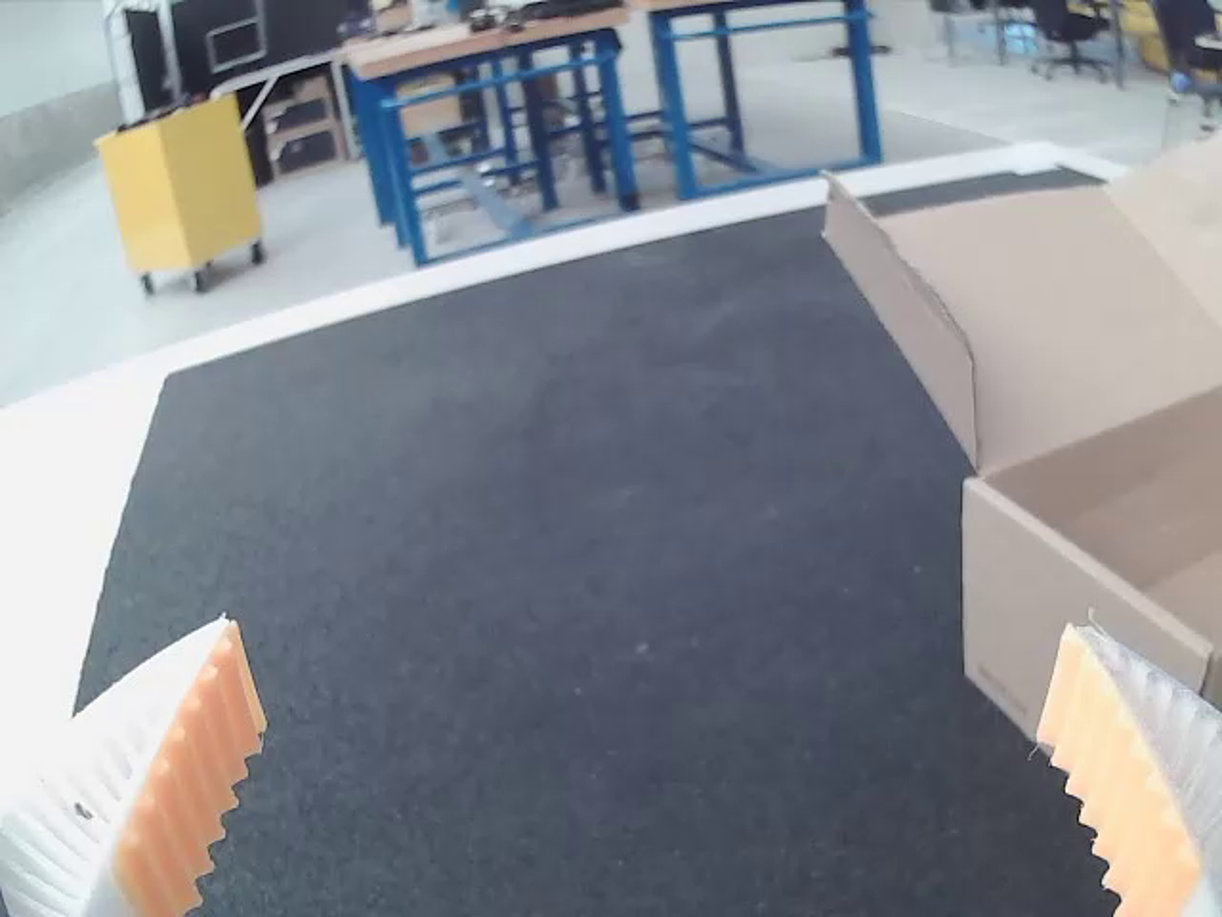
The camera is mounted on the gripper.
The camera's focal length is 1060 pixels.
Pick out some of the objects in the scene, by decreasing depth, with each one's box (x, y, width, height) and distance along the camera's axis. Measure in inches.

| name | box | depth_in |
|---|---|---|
| yellow rolling cabinet | [95, 96, 168, 196] | 171.2 |
| open cardboard box | [825, 139, 397, 598] | 15.5 |

